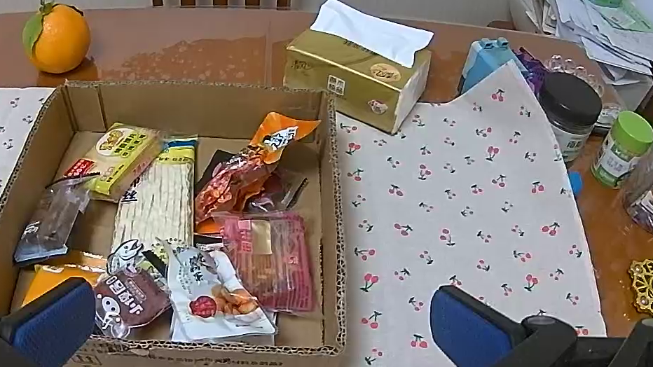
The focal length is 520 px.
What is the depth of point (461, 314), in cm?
11.6
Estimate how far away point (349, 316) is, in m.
0.390
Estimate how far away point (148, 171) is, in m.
0.449
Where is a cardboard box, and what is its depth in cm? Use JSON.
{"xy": [171, 354], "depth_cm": 29.3}
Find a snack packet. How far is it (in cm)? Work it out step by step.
Location: (269, 260)
Edges: (259, 214), (272, 311)
Size in the image = √((272 - 259)² + (311 - 214)²) = 98 px
Real size ≈ 7.2 cm
Depth = focal length × real size / size in the image = 520 × 7.2 / 98 = 38.2 cm
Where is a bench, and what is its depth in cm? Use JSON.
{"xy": [213, 50], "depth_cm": 62.7}
